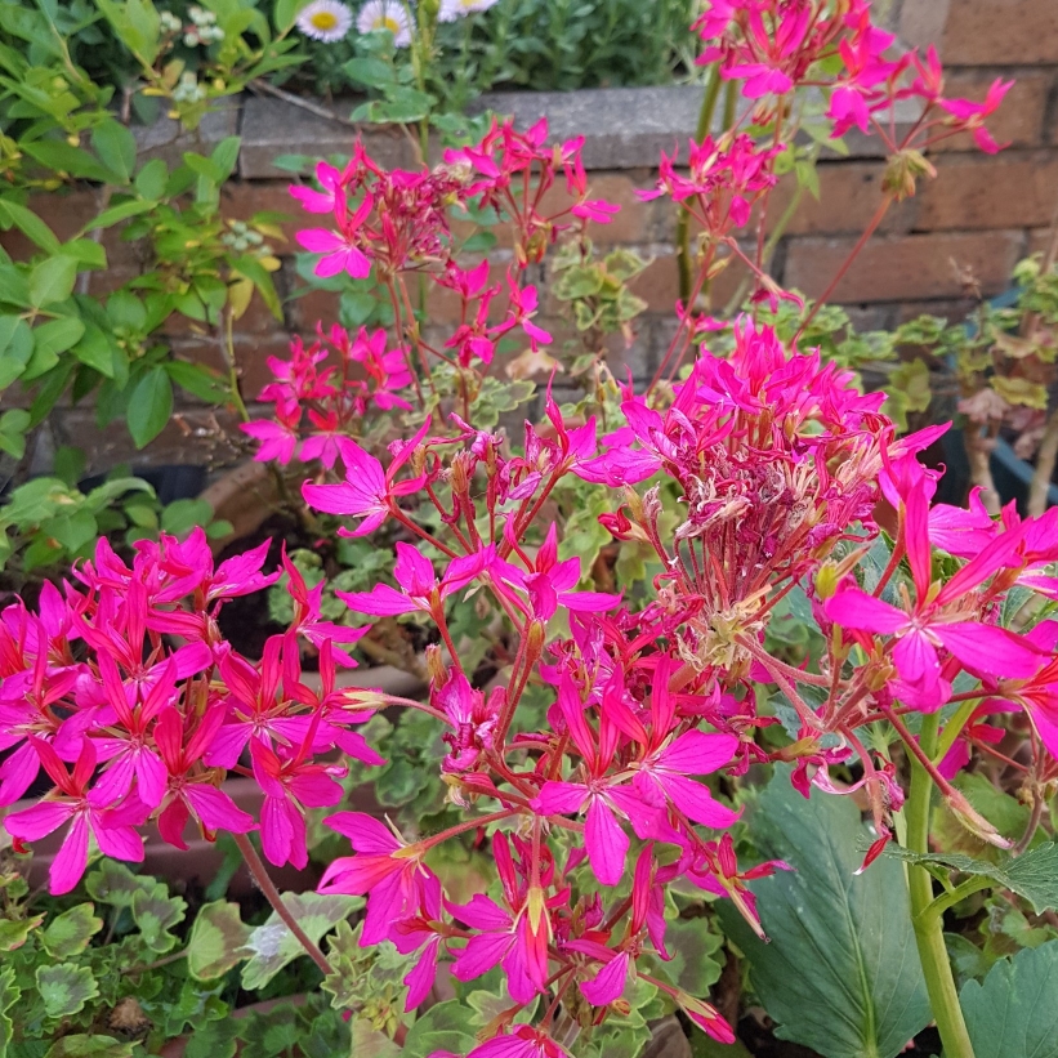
Q: how wide the thin green stem seen at (x=684, y=210) is in millimeters? A rough figure will do.
A: 7mm
Q: Which one is more in the foreground, the red flower stem seen at (x=846, y=264) or the red brick seen at (x=904, y=264)?
a) the red flower stem b) the red brick
A: a
Q: What's the real length of the red brick seen at (x=904, y=264), longest dimension?
a) 768mm b) 195mm c) 387mm
A: b
Q: Depth to the flower cluster seen at (x=327, y=393), please.
a) 418mm b) 761mm
A: b
Q: Okay, and how long is the flower cluster seen at (x=327, y=393)?
a) 59mm b) 34mm c) 101mm d) 174mm
A: c
Q: What's the camera's distance to the thin green stem seen at (x=684, y=210)?
a) 2016mm b) 816mm c) 1283mm
A: b
